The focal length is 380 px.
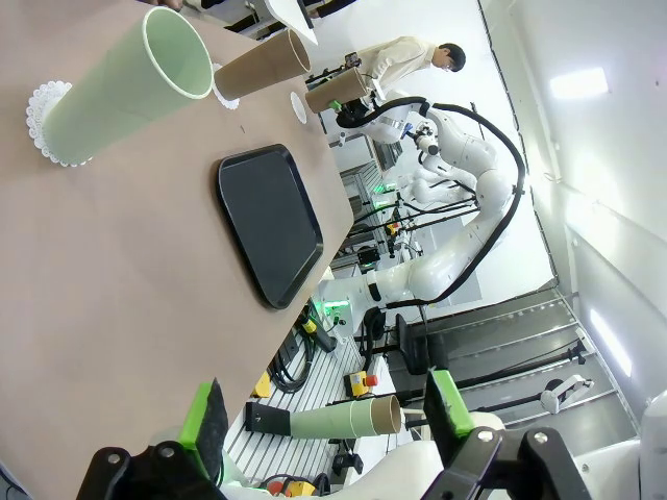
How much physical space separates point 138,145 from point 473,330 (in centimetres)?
402.0

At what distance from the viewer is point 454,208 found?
237.6cm

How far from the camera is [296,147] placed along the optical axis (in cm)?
92.3

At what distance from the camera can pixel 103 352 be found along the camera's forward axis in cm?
29.3

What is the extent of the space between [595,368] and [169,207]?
357.6cm

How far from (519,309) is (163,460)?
172.37 inches

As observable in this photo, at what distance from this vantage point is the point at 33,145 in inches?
10.09

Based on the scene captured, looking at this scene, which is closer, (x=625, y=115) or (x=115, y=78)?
(x=115, y=78)

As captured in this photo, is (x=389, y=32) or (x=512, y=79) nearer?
(x=389, y=32)

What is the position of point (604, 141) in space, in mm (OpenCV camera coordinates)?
(2128, -902, 2344)

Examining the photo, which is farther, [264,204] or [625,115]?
[625,115]

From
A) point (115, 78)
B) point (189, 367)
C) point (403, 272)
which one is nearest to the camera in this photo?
point (115, 78)

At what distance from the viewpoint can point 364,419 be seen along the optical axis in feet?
2.46

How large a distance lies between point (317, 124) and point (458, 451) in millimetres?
1173

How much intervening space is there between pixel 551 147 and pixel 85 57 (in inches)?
156.76

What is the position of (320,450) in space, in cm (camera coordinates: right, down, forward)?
(-3.5, 50.2, 89.0)

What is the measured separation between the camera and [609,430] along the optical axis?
217.2cm

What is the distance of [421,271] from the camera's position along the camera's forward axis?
1.02m

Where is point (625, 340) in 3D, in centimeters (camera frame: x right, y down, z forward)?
(257.4, 74.3, 258.1)

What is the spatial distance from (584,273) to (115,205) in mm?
4020

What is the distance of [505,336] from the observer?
11.880 ft

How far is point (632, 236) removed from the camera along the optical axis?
91.07 inches

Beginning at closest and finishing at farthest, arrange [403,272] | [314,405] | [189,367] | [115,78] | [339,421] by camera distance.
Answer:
[115,78], [189,367], [339,421], [314,405], [403,272]
